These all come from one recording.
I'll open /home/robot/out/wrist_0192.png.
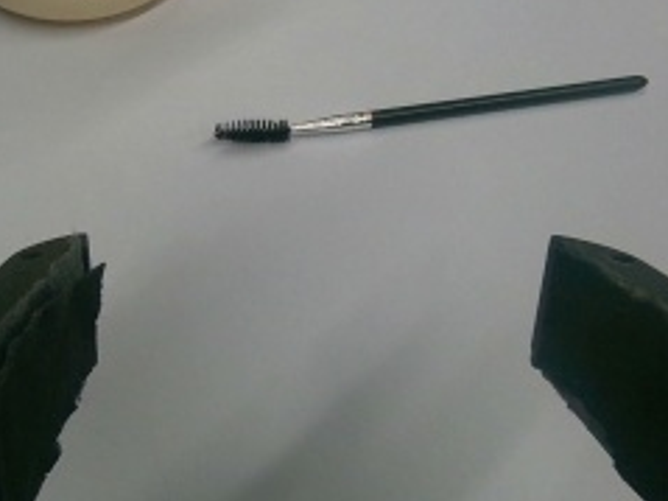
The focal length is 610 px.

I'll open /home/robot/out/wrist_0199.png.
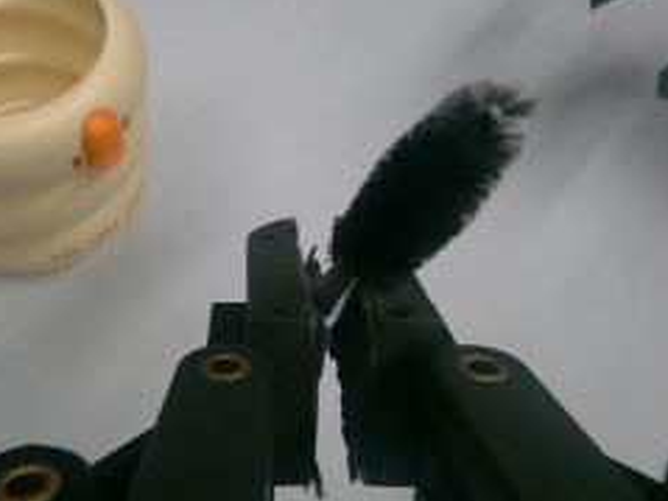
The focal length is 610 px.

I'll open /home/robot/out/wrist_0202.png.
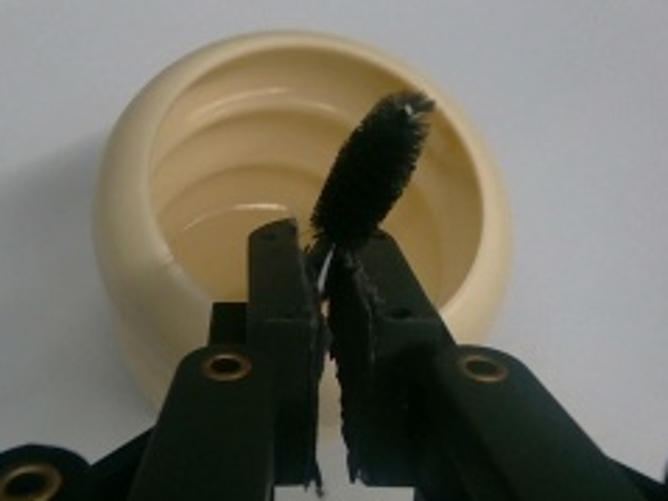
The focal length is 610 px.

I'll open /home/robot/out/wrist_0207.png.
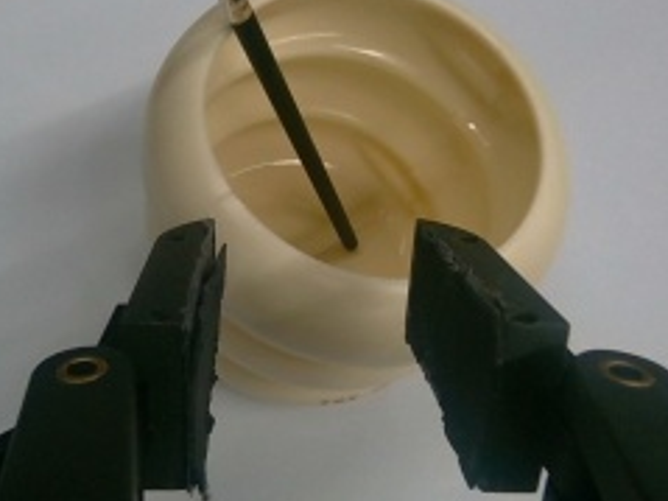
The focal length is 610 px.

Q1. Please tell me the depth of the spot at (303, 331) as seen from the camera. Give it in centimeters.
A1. about 12.7 centimeters

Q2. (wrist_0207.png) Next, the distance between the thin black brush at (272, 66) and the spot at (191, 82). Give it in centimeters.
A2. about 3.1 centimeters

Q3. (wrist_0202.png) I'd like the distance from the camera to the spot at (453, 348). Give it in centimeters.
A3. about 8.0 centimeters

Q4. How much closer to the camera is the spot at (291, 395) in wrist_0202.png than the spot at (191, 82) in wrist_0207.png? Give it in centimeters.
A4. 4.7 centimeters

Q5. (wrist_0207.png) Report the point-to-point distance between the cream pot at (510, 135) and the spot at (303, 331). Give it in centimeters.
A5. about 7.3 centimeters

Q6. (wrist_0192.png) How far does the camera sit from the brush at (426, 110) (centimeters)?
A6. about 23.0 centimeters

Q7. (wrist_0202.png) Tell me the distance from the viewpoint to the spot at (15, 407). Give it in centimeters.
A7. about 19.2 centimeters

